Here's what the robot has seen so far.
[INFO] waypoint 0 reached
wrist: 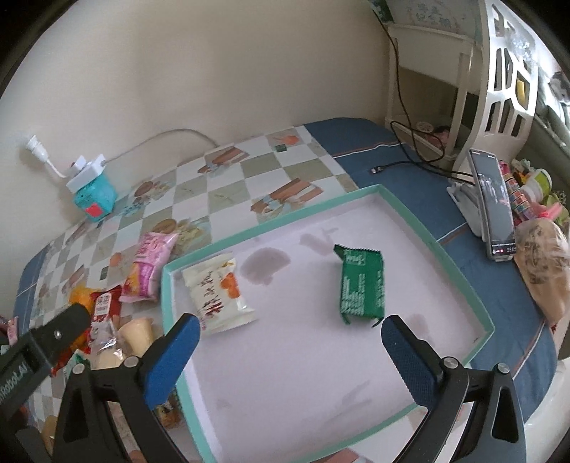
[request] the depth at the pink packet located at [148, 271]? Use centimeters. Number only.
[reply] 22.5
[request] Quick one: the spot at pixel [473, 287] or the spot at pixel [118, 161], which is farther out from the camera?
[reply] spot at pixel [118, 161]
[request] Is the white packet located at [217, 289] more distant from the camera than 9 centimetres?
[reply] Yes.
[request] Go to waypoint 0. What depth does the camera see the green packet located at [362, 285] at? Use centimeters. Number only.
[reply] 19.2
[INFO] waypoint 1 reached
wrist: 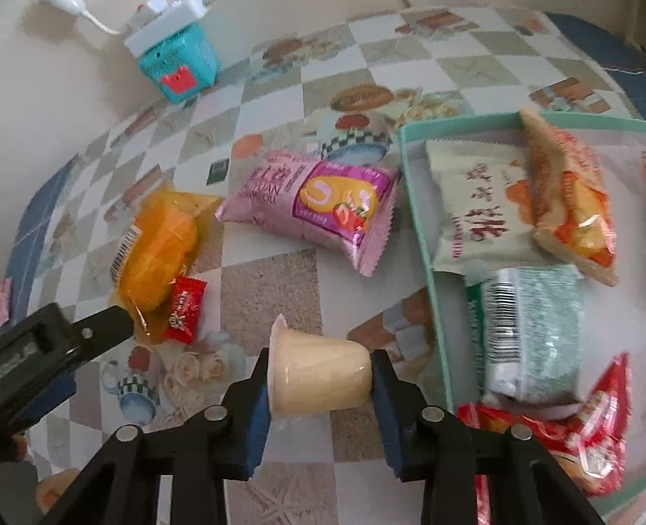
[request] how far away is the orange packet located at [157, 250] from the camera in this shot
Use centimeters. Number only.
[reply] 17.8
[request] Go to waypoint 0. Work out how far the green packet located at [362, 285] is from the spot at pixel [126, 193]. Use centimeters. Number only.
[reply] 52.8
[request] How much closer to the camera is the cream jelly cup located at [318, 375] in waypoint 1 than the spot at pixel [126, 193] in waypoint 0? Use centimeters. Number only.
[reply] 30.2
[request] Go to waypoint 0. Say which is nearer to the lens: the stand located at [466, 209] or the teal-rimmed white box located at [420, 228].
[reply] teal-rimmed white box
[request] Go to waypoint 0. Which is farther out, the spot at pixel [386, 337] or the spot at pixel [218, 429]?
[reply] spot at pixel [218, 429]
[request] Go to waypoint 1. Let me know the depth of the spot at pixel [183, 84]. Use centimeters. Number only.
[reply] 31.3
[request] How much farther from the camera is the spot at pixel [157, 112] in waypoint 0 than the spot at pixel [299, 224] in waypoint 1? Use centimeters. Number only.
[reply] 16.3
